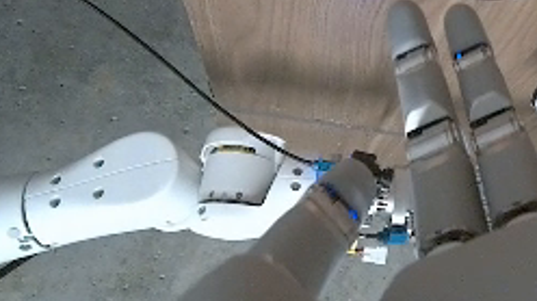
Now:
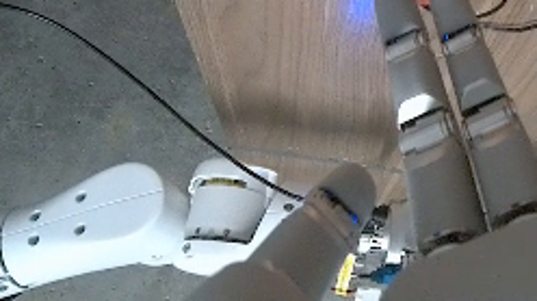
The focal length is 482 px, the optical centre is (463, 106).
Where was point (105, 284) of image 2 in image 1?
[97, 241]
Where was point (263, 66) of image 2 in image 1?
[255, 29]
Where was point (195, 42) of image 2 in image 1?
[191, 6]
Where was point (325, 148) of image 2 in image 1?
[312, 109]
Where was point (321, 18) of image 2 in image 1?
out of view
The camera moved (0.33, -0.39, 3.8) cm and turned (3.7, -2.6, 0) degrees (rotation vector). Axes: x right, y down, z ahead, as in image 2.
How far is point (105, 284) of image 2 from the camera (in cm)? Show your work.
Same point in image 1: (97, 241)
Lens distortion: small, but non-square pixels can throw off triangulation
Depth ≈ 73.0 cm
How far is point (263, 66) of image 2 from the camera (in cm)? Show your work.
Same point in image 1: (255, 29)
Lens distortion: small, but non-square pixels can throw off triangulation
Depth ≈ 43.7 cm
